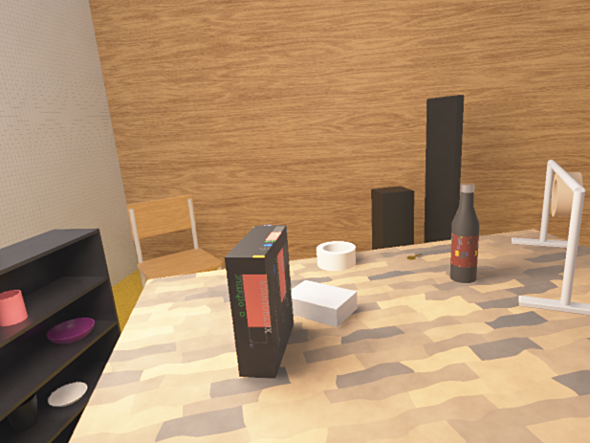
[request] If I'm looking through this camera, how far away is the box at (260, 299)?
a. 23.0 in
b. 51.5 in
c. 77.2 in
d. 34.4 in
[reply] a. 23.0 in
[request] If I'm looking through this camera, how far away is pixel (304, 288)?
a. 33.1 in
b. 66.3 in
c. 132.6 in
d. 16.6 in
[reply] a. 33.1 in
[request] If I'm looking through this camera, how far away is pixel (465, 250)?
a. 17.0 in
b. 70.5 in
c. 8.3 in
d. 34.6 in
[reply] d. 34.6 in
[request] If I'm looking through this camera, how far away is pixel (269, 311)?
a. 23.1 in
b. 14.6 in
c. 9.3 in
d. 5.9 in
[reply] a. 23.1 in
